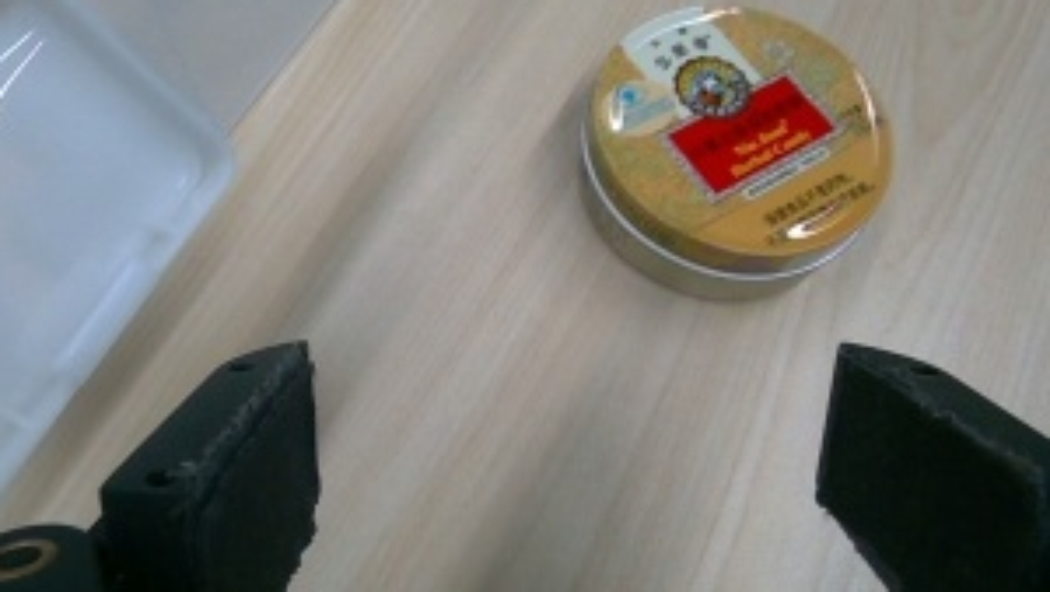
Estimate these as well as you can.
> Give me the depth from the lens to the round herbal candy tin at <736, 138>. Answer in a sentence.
The round herbal candy tin at <736, 138> is at a depth of 17 centimeters.
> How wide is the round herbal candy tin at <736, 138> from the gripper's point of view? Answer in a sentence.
To fit around the round herbal candy tin at <736, 138>, the fingers should spread 7 centimeters.
